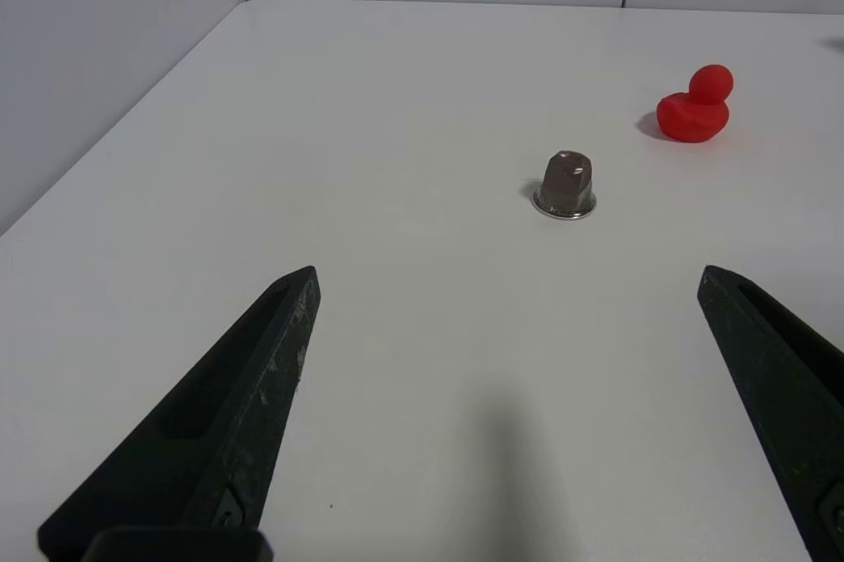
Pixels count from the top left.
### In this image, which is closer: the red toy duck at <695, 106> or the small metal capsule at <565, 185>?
small metal capsule

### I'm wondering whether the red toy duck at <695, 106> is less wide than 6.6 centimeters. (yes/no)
Yes

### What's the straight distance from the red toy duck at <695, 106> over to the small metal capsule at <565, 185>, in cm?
14.8

